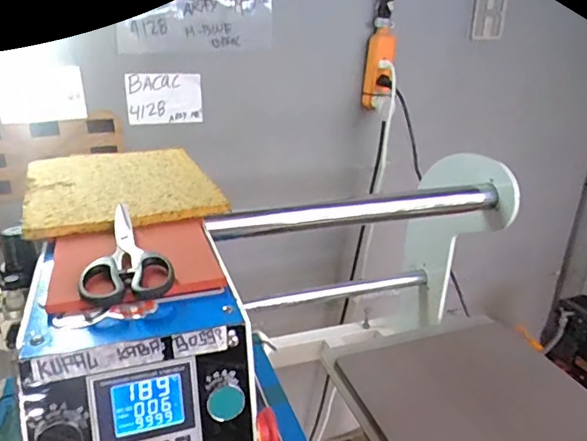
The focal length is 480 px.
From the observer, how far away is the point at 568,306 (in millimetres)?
1376

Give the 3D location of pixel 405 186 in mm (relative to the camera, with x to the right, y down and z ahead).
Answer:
(266, -80, 1146)

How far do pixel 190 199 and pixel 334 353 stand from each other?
0.673m

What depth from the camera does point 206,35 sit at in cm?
101.5

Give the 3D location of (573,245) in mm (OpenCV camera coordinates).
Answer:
(887, 80, 1534)

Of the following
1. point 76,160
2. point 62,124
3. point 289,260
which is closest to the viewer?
point 76,160

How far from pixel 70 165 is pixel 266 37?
1.857 feet

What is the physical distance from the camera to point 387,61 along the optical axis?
1124 mm

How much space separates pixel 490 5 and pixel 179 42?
30.14 inches

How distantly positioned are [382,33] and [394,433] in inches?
35.27

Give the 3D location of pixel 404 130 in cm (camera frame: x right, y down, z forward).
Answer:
(25.7, -20.8, 112.2)

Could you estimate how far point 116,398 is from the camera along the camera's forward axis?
32.9 centimetres

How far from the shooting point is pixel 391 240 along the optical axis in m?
1.232

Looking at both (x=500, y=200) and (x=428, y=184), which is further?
(x=428, y=184)

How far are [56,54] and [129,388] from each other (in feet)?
2.705

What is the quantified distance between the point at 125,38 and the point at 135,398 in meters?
0.817

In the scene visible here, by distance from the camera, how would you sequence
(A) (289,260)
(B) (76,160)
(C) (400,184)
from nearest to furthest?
(B) (76,160) < (C) (400,184) < (A) (289,260)

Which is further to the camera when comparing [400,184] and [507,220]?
[400,184]

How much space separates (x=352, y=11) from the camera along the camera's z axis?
1113mm

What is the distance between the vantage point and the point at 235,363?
355mm

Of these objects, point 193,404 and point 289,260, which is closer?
point 193,404

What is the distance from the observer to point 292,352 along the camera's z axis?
1.194 m

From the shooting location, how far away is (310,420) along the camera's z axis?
146.1 cm
